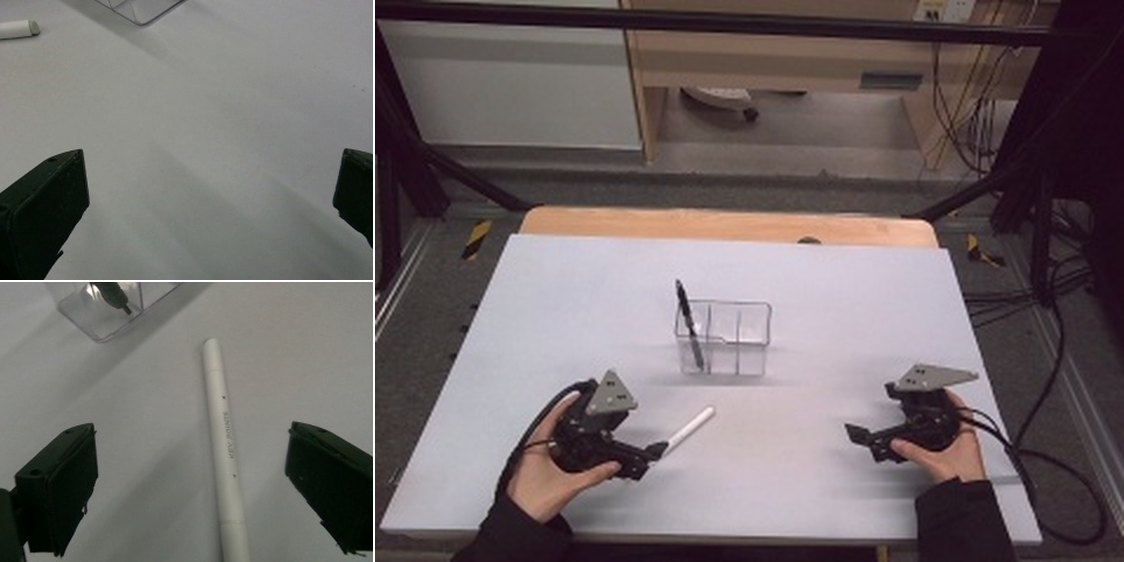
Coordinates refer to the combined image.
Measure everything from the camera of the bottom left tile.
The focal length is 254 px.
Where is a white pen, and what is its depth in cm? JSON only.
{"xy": [224, 451], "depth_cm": 14.0}
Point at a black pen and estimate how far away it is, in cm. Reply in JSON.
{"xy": [116, 295], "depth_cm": 17.5}
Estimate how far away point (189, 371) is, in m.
0.176
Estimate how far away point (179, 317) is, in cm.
19.6
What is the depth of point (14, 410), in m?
0.165
